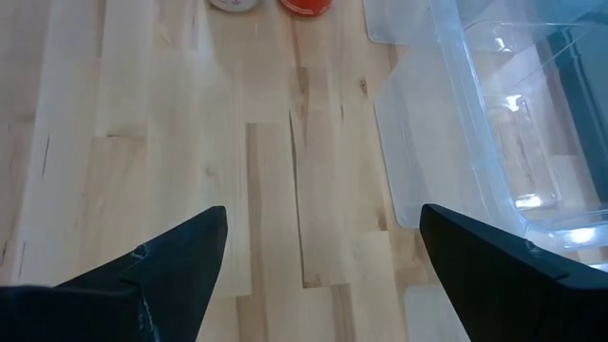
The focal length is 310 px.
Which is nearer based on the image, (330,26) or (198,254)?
(198,254)

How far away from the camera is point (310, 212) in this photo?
0.289 meters

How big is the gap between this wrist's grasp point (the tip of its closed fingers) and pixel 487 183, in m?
0.104

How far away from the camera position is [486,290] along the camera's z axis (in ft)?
0.264

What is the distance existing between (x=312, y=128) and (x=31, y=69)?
0.844 feet

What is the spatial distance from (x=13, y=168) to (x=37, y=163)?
1.6 centimetres

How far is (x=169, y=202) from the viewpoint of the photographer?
10.48 inches

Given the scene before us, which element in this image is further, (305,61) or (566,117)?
(566,117)

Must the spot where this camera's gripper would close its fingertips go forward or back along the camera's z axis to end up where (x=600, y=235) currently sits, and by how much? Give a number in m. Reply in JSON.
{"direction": "forward", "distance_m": 0.054}

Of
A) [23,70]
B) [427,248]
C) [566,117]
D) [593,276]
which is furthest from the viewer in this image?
[566,117]

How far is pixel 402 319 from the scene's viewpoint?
0.915 feet

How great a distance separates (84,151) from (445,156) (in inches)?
13.75

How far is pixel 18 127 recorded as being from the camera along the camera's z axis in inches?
10.14

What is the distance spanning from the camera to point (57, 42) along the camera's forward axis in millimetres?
282

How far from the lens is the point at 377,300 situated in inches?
10.99

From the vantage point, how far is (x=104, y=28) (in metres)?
0.295

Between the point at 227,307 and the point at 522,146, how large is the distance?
1.196 feet

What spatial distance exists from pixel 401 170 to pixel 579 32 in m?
0.324

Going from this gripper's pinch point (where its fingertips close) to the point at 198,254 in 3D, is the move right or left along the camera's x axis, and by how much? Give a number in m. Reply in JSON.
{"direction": "left", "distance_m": 0.038}

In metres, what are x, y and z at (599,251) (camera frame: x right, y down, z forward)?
(0.330, 0.090, 0.339)

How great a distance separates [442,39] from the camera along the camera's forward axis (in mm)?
190

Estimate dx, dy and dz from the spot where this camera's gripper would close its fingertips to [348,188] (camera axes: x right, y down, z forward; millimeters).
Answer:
(34, 0, 193)

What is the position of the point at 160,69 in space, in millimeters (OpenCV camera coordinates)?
(-136, -96, 296)

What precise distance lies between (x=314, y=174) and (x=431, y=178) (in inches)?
4.97

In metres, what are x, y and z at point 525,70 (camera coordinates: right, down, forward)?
(0.286, -0.126, 0.391)

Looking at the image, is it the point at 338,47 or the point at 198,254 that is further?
the point at 338,47

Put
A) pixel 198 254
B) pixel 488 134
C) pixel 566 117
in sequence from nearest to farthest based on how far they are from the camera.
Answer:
pixel 198 254, pixel 488 134, pixel 566 117
